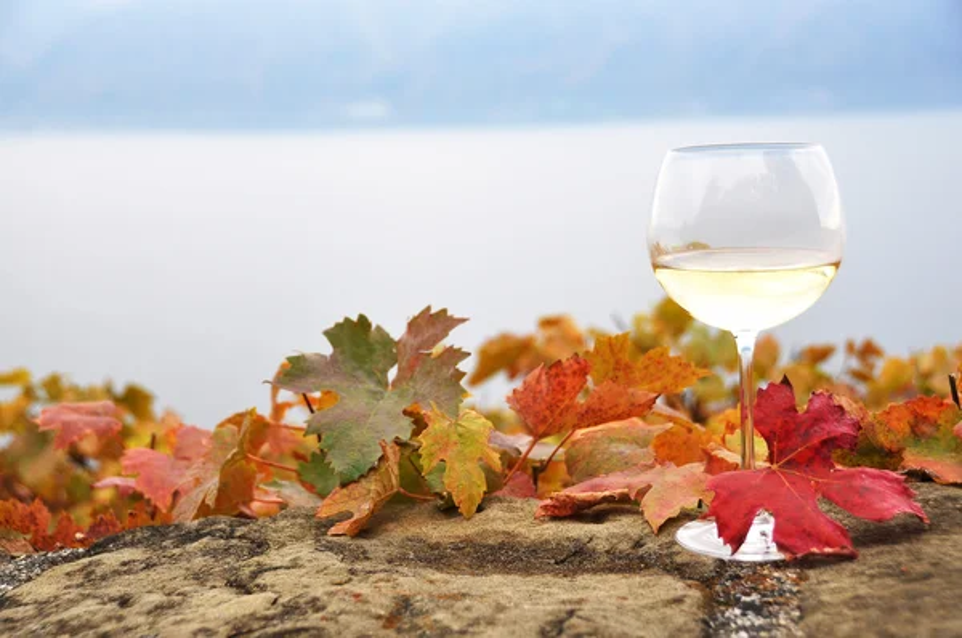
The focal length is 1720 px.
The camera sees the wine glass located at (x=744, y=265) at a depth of 86 cm.
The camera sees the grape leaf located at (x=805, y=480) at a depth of 82 cm.
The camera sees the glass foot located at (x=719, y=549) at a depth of 83 cm.
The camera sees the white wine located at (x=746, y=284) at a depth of 85 cm.
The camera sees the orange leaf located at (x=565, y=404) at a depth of 93 cm.
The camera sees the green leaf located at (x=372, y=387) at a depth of 94 cm.
